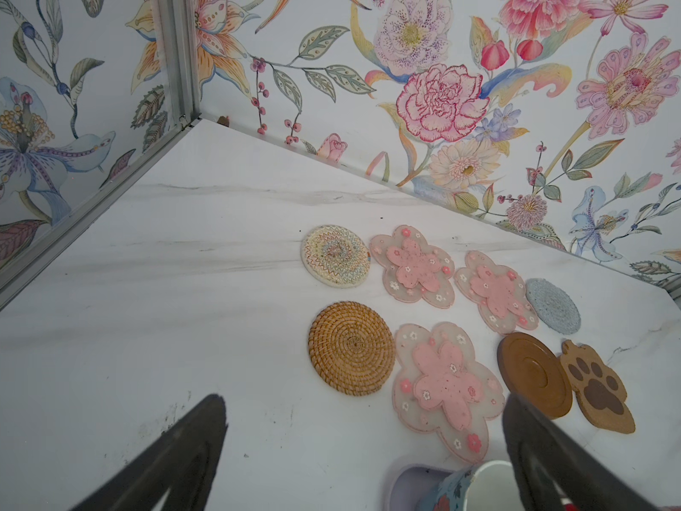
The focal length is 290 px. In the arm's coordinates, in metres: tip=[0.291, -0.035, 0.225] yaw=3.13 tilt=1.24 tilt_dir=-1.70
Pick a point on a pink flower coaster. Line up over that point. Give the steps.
Pink flower coaster: pixel (446, 396)
Where the gripper would land: (282, 491)
Gap right in the image ≈ 0.179 m
Gap up in the image ≈ 0.087 m
Image right, in the arm's axes = (cos(yaw), sin(yaw)) = (cos(3.13), sin(3.13)) = (-1.000, 0.012)
Image up, in the arm's axes = (-sin(yaw), cos(yaw)) = (-0.012, -1.000)
Move = gap right × image right + gap up × image up = 0.179 × (-1.000, 0.012) + 0.087 × (-0.012, -1.000) = (-0.180, -0.085) m
New position = tip + move = (0.291, -0.035) + (-0.180, -0.085) = (0.111, -0.120) m
Length of the move = √((-0.180)² + (-0.085)²) = 0.199 m
Lined up before moving (within 0.02 m)? 0.199 ≥ 0.02, so no
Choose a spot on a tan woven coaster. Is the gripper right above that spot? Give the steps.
Tan woven coaster: pixel (350, 334)
Where the gripper would land: (282, 491)
Gap right in the image ≈ 0.055 m
Gap up in the image ≈ 0.143 m
Image right, in the arm's axes = (cos(yaw), sin(yaw)) = (cos(3.13), sin(3.13)) = (-1.000, 0.012)
Image up, in the arm's axes = (-sin(yaw), cos(yaw)) = (-0.012, -1.000)
Move = gap right × image right + gap up × image up = 0.055 × (-1.000, 0.012) + 0.143 × (-0.012, -1.000) = (-0.057, -0.142) m
New position = tip + move = (0.291, -0.035) + (-0.057, -0.142) = (0.234, -0.177) m
Length of the move = √((-0.057)² + (-0.142)²) = 0.153 m
Lined up (within 0.02 m)? 0.153 ≥ 0.02, so no
